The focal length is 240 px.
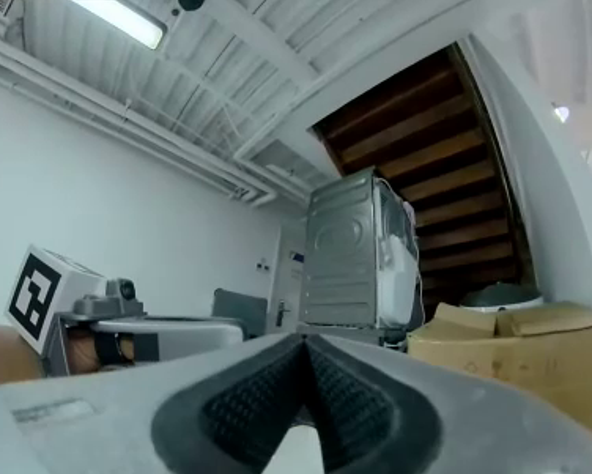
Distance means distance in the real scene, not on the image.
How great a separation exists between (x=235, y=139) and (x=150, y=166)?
3.103 ft

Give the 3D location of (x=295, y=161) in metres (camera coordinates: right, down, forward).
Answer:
(-0.013, -0.851, 2.587)

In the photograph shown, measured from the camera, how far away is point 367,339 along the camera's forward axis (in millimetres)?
980

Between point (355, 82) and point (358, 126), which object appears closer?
point (355, 82)

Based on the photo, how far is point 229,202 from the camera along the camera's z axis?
2.80 meters

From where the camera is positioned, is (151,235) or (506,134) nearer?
(506,134)

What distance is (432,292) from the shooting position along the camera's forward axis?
2.46m

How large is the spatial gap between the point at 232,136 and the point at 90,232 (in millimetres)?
1660

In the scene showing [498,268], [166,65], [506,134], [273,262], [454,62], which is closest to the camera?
[454,62]

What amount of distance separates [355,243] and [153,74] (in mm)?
2209

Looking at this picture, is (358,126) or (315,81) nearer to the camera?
(315,81)

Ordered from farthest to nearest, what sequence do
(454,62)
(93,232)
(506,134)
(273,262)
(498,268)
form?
(273,262)
(498,268)
(93,232)
(506,134)
(454,62)

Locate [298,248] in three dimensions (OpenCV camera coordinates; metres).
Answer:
(0.033, 0.159, 3.390)

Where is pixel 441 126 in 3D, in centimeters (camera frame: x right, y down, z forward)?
(110.9, -82.3, 150.6)

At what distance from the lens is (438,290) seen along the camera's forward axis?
2411mm

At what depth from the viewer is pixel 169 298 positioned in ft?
6.94

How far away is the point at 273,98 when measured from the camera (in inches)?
73.90

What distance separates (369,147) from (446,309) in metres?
1.45

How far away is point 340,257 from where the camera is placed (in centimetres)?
122.5

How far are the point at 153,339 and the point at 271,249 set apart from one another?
2954mm

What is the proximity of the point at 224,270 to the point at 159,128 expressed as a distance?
1586 mm

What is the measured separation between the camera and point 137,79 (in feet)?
5.59

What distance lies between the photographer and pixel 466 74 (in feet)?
3.85
